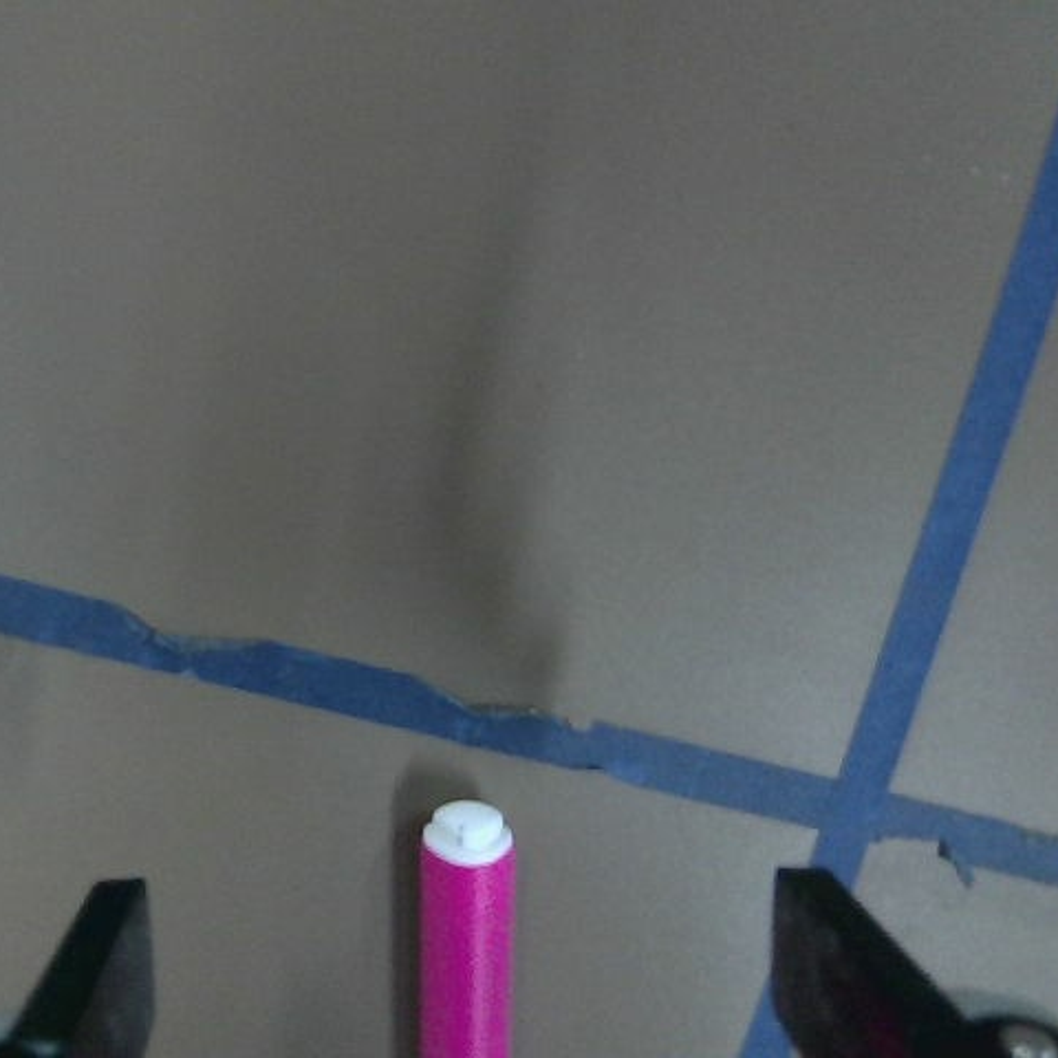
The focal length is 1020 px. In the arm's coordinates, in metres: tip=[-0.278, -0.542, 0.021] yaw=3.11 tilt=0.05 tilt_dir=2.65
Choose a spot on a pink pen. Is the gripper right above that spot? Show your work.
Pink pen: pixel (466, 858)
Spot straight below the gripper: (449, 874)
Gap right in the image ≈ 0.003 m
Gap up in the image ≈ 0.003 m
Image right, in the arm's axes = (cos(yaw), sin(yaw)) = (cos(3.11), sin(3.11)) = (-1.000, 0.032)
Image up, in the arm's axes = (-sin(yaw), cos(yaw)) = (-0.032, -1.000)
Move = gap right · image right + gap up · image up = 0.003 · (-1.000, 0.032) + 0.003 · (-0.032, -1.000) = (-0.003, -0.003) m
New position = tip + move = (-0.278, -0.542) + (-0.003, -0.003) = (-0.281, -0.545) m
Length of the move = √((-0.003)² + (-0.003)²) = 0.004 m
Lined up (within 0.02 m)? 0.004 < 0.02, so yes
